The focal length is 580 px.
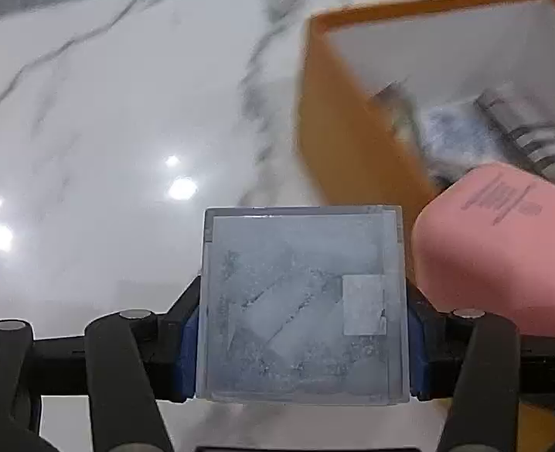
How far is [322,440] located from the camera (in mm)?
286

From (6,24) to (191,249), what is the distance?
0.313 meters

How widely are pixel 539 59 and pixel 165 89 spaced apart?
0.293m

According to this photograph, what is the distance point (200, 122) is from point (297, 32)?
0.453ft

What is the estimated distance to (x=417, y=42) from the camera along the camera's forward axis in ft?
1.184

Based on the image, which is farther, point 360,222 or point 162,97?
point 162,97

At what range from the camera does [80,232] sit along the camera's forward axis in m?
0.354

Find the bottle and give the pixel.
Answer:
[514,248]

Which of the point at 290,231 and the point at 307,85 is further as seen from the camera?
the point at 307,85

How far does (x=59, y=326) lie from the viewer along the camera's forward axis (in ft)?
1.033

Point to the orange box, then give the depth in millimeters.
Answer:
[359,94], 282 millimeters

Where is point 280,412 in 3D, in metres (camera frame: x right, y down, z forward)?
(0.001, 0.098, 0.294)

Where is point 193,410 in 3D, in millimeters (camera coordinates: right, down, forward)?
(-44, 97, 292)

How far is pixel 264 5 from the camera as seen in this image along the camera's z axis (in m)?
0.508

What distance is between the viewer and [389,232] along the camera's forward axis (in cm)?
12.3

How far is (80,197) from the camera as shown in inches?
14.56

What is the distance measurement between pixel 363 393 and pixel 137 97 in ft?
1.189

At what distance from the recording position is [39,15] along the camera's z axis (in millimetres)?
490

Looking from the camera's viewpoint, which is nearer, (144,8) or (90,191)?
(90,191)

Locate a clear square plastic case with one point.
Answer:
(303,303)
